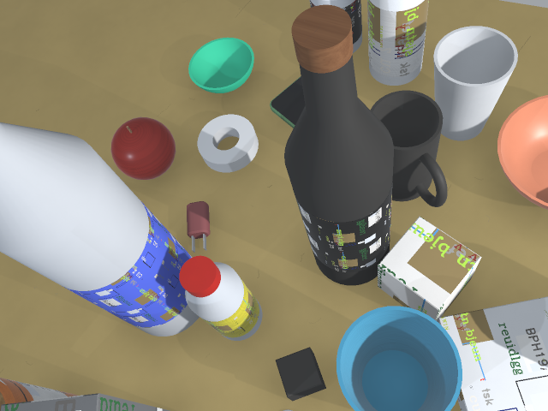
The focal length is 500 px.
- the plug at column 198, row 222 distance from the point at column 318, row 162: 252 mm
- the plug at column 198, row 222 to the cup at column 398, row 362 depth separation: 88 mm
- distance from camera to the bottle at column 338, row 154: 312 mm
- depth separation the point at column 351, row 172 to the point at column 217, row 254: 219 mm
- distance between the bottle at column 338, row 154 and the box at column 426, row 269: 170 mm
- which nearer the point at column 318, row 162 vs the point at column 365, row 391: The point at column 318, row 162
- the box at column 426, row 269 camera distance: 429 mm
